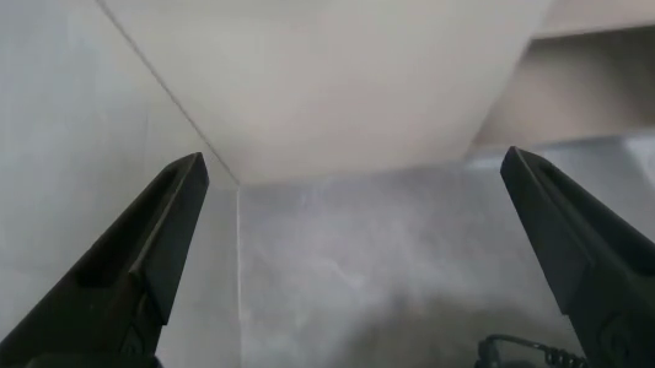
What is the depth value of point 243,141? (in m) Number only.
0.540
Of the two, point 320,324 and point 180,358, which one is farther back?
point 320,324
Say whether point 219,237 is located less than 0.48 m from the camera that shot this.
no
